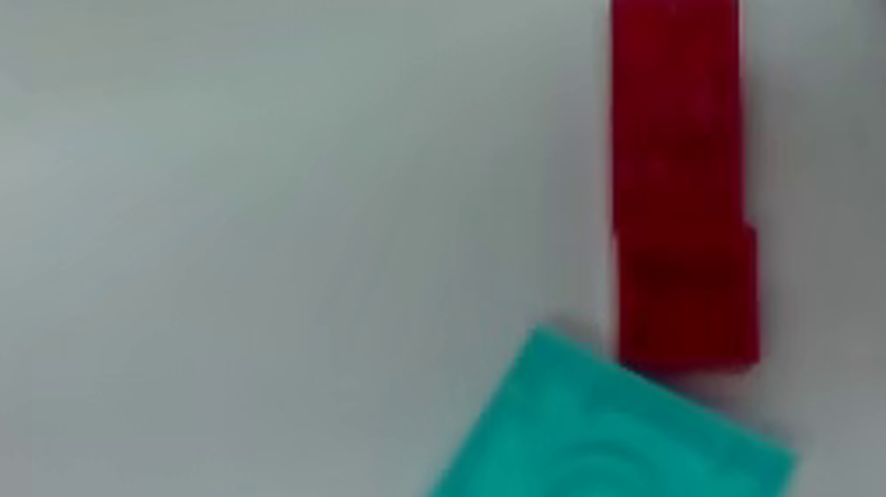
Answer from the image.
Question: Measured side to side, is the small red block located at (688,278) larger than 0.026 m?
Answer: Nope.

